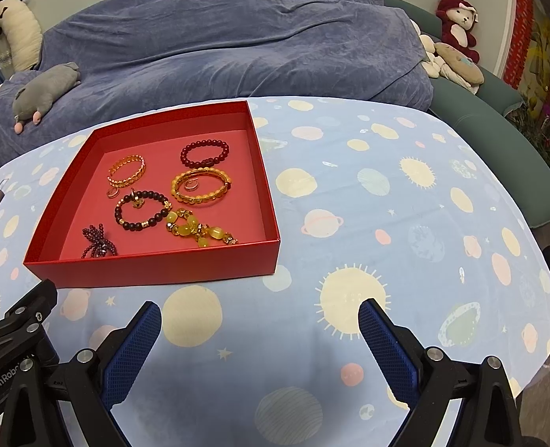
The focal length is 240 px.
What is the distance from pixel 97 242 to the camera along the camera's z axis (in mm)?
202

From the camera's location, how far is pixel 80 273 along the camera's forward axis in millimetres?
158

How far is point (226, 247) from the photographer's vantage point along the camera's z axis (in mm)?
164

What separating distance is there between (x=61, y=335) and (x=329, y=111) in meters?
0.507

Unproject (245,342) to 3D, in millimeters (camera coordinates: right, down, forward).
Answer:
(-21, 90, 170)

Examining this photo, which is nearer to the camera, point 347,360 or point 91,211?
point 347,360

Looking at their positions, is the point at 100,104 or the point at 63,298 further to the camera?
the point at 100,104

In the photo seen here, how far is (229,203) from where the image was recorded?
25.2cm

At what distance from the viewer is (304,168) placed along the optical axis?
29.7 centimetres

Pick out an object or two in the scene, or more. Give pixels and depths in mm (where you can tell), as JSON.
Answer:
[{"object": "red open box", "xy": [151, 268], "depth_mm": 169}, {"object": "light blue planet-print cloth", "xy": [396, 215], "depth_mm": 259}, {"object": "dark red bead bracelet", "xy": [205, 153]}, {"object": "gold chain bangle", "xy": [127, 170]}, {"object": "black bead bracelet", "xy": [142, 209]}, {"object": "amber bead string", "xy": [200, 229]}]

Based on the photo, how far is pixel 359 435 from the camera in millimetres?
122

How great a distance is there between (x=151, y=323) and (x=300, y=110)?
0.410 m

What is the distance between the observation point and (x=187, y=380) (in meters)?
0.146

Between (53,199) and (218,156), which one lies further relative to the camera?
(218,156)

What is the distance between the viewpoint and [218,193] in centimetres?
25.2

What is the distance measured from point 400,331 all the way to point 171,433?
0.556 feet

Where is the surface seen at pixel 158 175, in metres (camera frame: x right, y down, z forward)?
(-0.145, -0.062, 0.280)

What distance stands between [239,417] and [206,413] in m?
0.024
